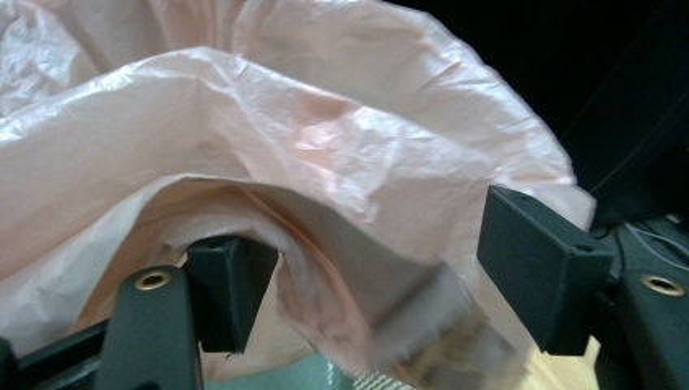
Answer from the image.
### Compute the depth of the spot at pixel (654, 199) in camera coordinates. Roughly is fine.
Approximately 1.59 metres

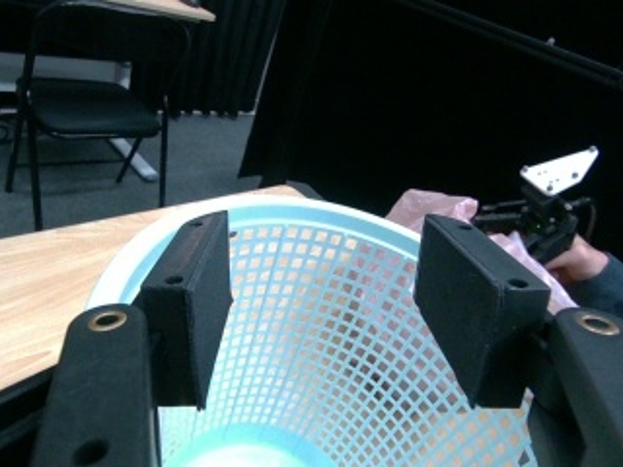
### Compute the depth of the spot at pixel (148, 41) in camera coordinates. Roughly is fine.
Approximately 1.22 metres

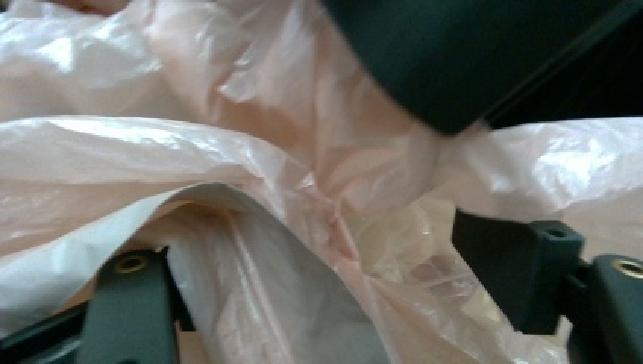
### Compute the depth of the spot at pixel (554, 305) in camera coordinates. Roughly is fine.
Approximately 0.07 metres

